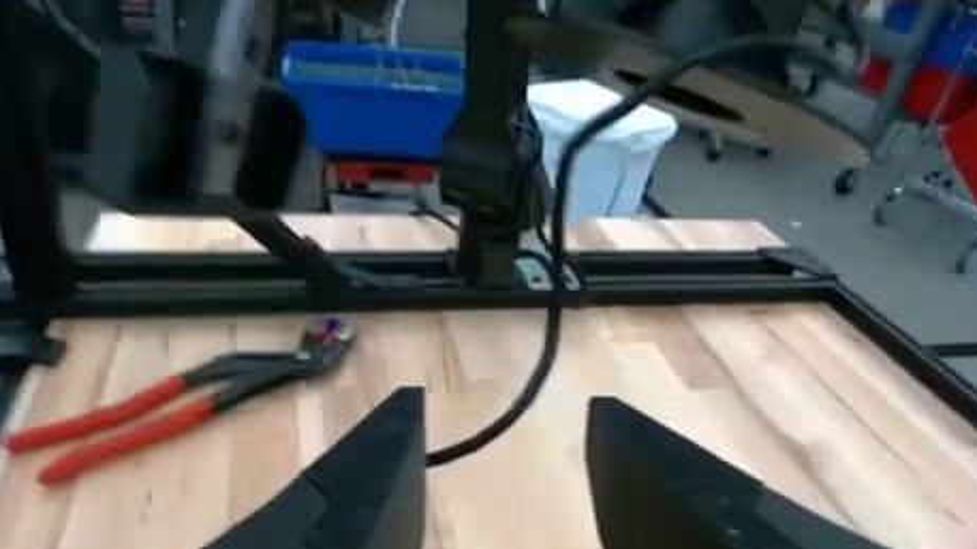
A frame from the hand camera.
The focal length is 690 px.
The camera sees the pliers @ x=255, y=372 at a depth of 49.6 cm.
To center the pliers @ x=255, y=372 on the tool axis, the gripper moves 14.8 cm left and 16.6 cm down.
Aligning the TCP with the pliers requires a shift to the left.
